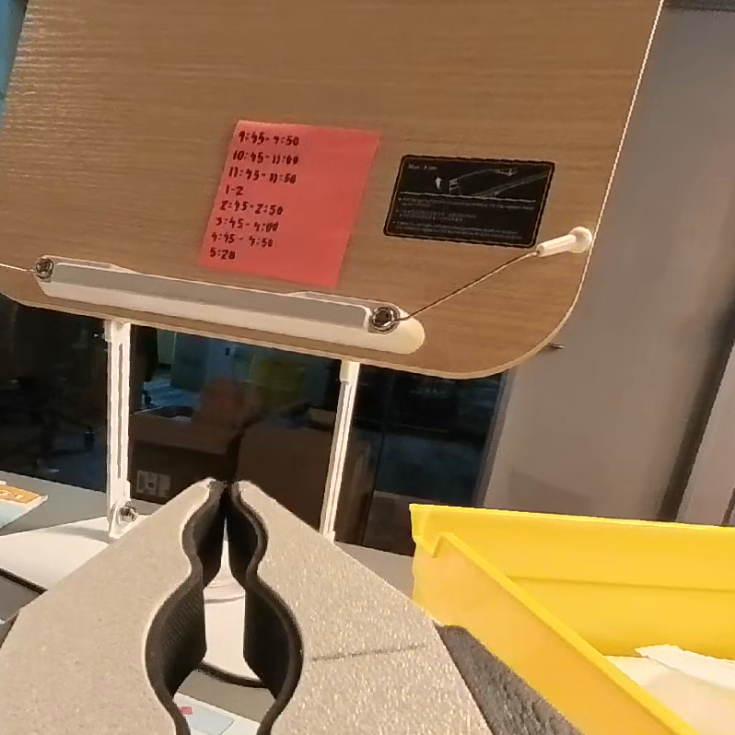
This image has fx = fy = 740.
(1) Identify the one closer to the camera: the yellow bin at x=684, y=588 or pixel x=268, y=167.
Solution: the yellow bin at x=684, y=588
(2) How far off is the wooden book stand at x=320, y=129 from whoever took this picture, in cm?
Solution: about 41.8cm
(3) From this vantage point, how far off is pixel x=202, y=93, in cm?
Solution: about 43.9cm
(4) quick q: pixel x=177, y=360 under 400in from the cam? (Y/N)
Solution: Y
